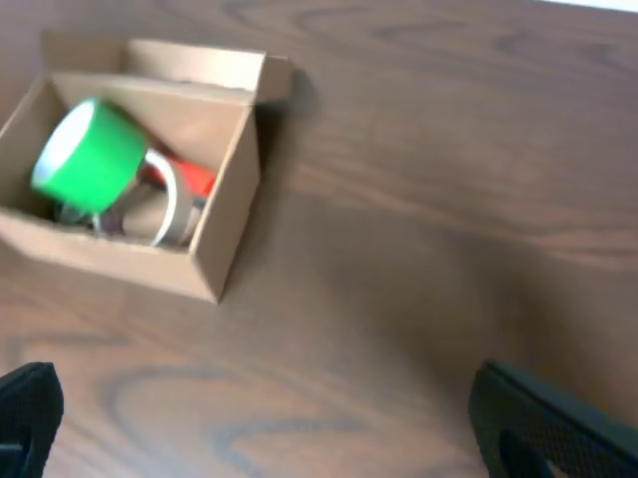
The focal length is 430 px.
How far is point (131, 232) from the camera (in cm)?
40.5
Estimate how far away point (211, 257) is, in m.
0.319
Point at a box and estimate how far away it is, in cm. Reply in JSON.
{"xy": [188, 87], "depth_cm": 34.6}
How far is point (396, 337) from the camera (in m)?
0.344
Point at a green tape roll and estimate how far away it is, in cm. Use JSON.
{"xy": [96, 147], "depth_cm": 33.4}
